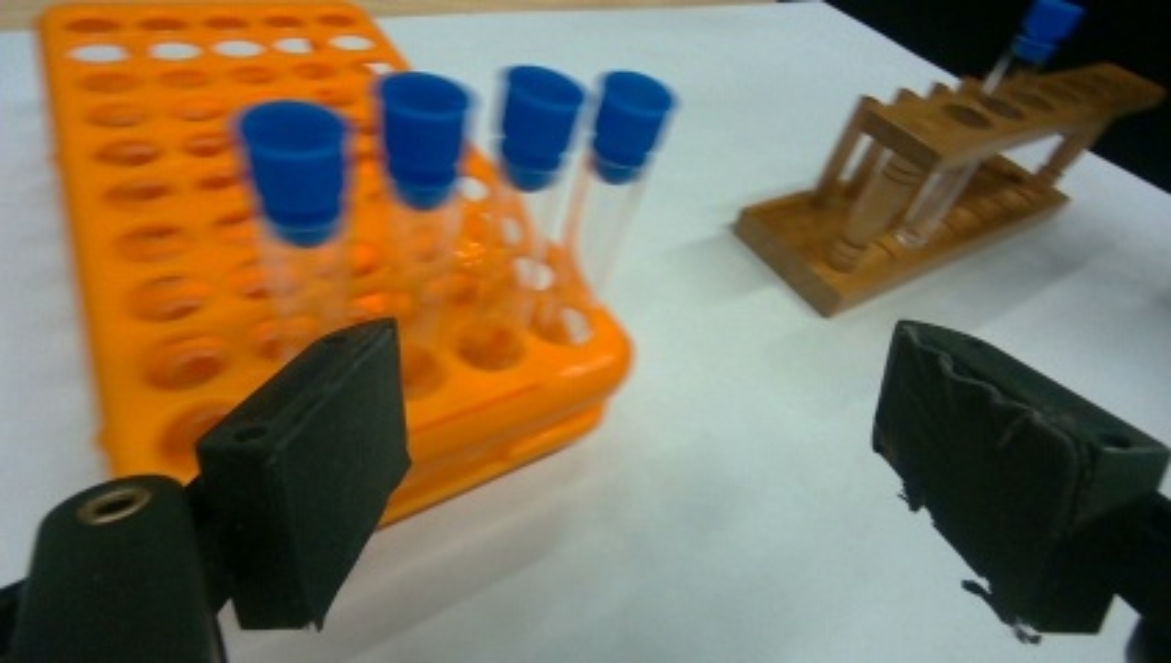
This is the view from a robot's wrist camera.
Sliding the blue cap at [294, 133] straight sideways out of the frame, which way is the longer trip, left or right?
right
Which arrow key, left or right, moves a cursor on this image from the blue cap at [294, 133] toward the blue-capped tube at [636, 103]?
right
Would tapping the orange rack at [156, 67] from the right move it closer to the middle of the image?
no
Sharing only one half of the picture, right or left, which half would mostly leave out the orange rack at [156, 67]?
right
